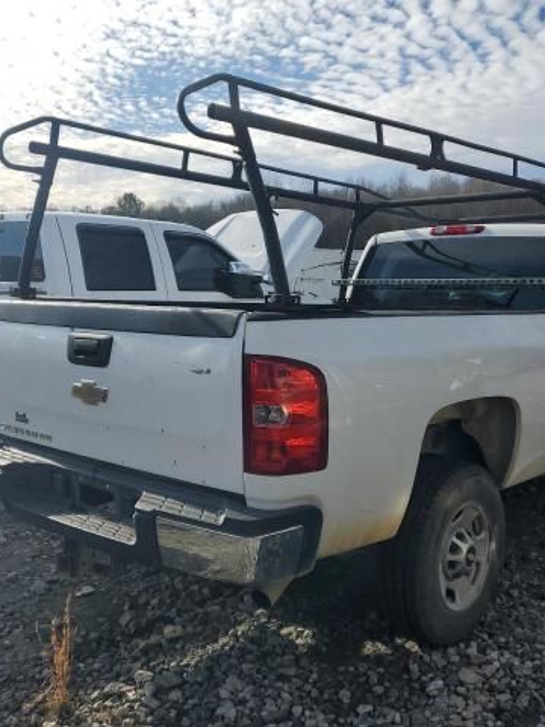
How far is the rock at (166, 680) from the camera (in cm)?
292.0
